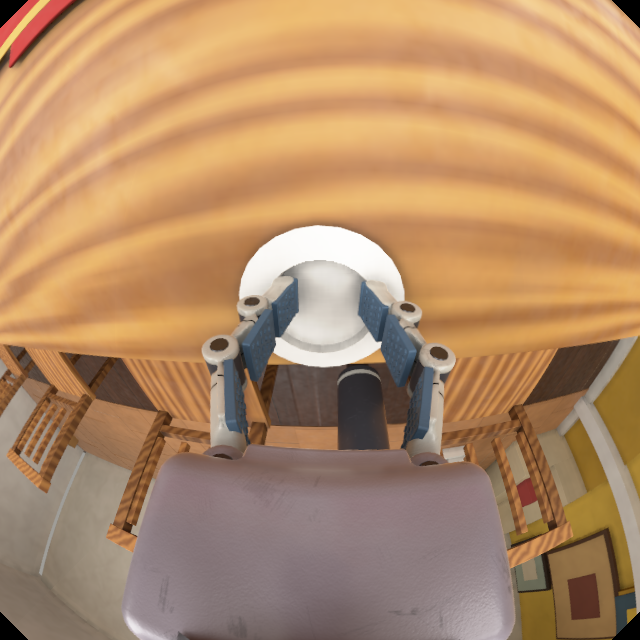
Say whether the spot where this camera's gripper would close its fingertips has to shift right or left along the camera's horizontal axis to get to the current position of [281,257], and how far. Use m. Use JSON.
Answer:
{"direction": "left", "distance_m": 0.026}

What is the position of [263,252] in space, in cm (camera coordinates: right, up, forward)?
(-3.1, 3.8, 14.0)

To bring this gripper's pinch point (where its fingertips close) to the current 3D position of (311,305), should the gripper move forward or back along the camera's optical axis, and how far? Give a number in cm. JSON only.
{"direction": "forward", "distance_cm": 2.3}

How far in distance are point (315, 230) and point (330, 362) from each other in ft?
0.314

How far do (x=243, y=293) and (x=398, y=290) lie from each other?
94 millimetres

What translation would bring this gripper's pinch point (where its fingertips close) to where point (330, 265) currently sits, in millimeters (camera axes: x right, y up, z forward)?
(1, 24, 6)

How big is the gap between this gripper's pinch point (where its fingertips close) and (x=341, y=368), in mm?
1160

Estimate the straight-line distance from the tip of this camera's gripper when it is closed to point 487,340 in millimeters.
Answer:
133

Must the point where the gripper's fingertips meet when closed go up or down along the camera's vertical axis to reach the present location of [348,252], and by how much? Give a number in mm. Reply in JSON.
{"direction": "up", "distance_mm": 29}

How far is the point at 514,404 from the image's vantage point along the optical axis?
0.704 meters

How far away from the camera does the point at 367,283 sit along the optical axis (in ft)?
0.454

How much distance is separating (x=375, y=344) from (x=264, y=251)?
0.095 m

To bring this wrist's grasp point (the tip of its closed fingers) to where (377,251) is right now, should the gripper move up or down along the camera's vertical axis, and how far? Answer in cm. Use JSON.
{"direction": "up", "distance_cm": 3.1}

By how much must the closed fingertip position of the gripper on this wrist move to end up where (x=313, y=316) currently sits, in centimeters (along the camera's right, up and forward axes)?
(-0.9, -0.4, 2.7)

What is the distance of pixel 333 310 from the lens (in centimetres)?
16.4

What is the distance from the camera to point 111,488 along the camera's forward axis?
2.854 metres

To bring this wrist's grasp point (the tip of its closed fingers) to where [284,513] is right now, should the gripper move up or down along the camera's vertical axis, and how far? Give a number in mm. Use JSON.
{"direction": "down", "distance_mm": 41}

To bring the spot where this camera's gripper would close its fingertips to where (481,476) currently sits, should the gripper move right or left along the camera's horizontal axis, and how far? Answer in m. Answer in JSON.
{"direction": "right", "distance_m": 0.029}

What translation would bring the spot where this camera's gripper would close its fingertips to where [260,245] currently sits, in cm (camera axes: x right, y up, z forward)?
(-3.9, 3.6, 0.2)

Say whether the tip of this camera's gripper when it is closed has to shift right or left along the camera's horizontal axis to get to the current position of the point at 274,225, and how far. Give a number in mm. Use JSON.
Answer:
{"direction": "left", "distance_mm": 30}
